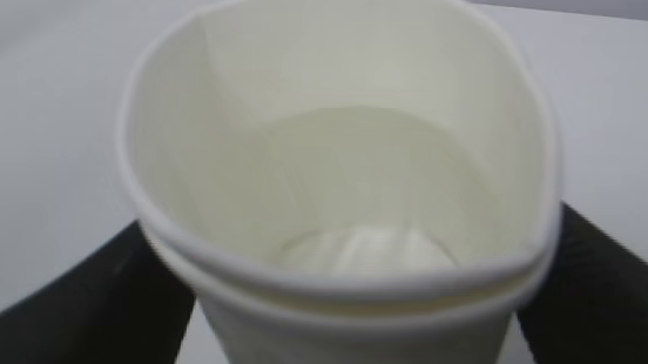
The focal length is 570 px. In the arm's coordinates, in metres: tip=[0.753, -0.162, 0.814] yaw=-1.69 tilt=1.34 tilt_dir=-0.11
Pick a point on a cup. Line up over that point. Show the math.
Cup: at (328, 262)
Spot straight below the gripper: (363, 346)
Error right in the picture ≈ -0.009 m
Error up in the picture ≈ 0.019 m
Picture right, in the arm's axes = (cos(yaw), sin(yaw)) = (cos(-1.69), sin(-1.69)) = (-0.119, -0.993)
Picture up, in the arm's axes = (-sin(yaw), cos(yaw)) = (0.993, -0.119)
Move = error right * picture right + error up * picture up = -0.009 * (-0.119, -0.993) + 0.019 * (0.993, -0.119) = (0.020, 0.007) m
Goal = tip + move = (0.753, -0.162) + (0.020, 0.007) = (0.773, -0.155) m
Distance to move = sqrt(0.020^2 + 0.007^2) = 0.021 m
Already lined up (within 0.02 m)? 0.021 >= 0.02, so no
